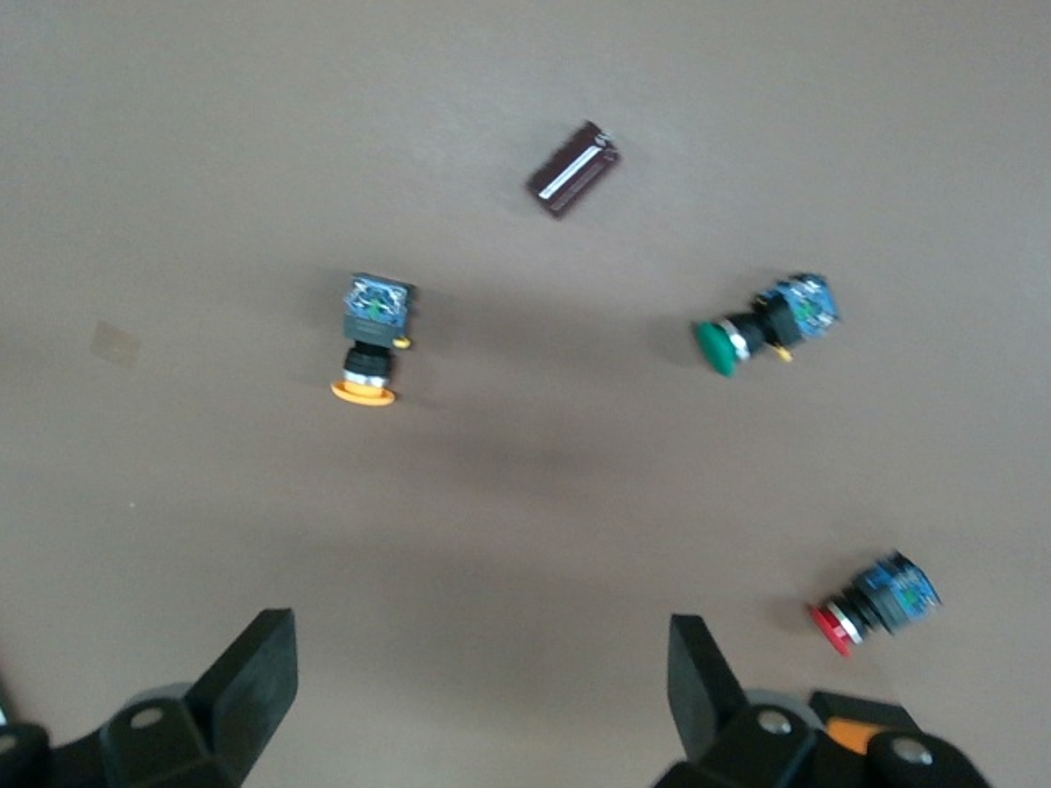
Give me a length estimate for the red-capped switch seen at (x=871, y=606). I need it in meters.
roughly 0.079 m
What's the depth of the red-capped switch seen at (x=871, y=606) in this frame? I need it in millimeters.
roughly 443 mm
